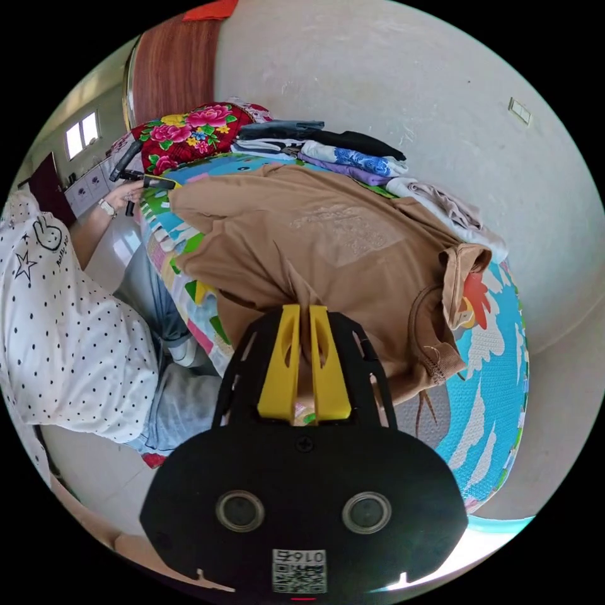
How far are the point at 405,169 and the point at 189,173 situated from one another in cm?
92.3

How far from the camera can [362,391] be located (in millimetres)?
65

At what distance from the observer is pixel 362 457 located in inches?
1.58

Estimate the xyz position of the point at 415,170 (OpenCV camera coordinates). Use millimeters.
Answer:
(545, -675, 617)

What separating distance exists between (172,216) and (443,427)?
65.6 cm

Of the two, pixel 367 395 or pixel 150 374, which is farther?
pixel 150 374

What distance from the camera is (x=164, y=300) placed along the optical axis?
523mm

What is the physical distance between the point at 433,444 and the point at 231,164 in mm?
992

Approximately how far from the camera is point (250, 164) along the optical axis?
0.569 meters

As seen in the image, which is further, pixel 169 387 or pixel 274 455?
pixel 169 387

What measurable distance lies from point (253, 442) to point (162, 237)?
0.442 metres

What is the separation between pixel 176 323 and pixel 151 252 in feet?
1.259

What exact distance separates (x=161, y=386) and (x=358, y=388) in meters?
0.450

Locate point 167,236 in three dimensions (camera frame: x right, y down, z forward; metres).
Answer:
(-0.299, -0.155, 0.299)

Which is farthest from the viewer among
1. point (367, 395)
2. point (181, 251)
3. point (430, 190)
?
point (430, 190)

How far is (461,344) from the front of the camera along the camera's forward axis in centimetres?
20.9

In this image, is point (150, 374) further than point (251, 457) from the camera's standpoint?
Yes

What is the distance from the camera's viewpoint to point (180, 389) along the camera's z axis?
1.027ft

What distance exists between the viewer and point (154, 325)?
1.510 feet

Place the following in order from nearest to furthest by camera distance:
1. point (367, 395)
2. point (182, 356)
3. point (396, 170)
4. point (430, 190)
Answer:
point (367, 395) → point (430, 190) → point (396, 170) → point (182, 356)

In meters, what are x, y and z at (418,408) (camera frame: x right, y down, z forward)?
(0.131, 0.116, 0.162)

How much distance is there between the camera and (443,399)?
166 millimetres

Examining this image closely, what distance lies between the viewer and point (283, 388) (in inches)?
2.62
